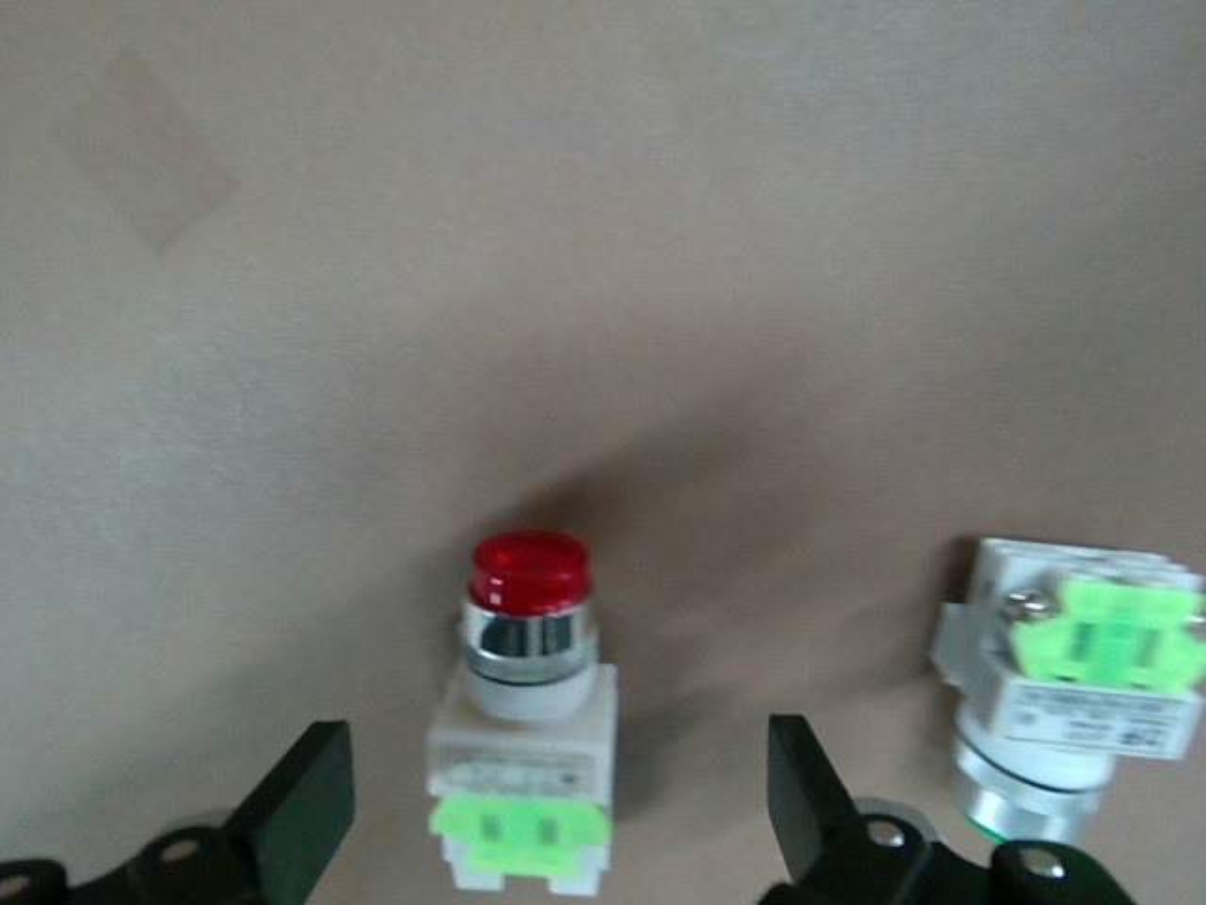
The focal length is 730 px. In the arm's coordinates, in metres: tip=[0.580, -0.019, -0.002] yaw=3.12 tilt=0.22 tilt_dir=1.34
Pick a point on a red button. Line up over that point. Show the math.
Red button: at (522, 698)
Spot straight below the gripper: (563, 736)
Error right in the image ≈ -0.005 m
Error up in the image ≈ 0.021 m
Image right, in the arm's axes = (cos(yaw), sin(yaw)) = (cos(3.12), sin(3.12)) = (-1.000, 0.022)
Image up, in the arm's axes = (-sin(yaw), cos(yaw)) = (-0.022, -1.000)
Move = error right · image right + error up · image up = -0.005 · (-1.000, 0.022) + 0.021 · (-0.022, -1.000) = (0.005, -0.021) m
New position = tip + move = (0.580, -0.019) + (0.005, -0.021) = (0.585, -0.040) m
Length of the move = √(0.005² + (-0.021)²) = 0.022 m
Lined up before the move (within 0.02 m)? 0.022 ≥ 0.02, so no
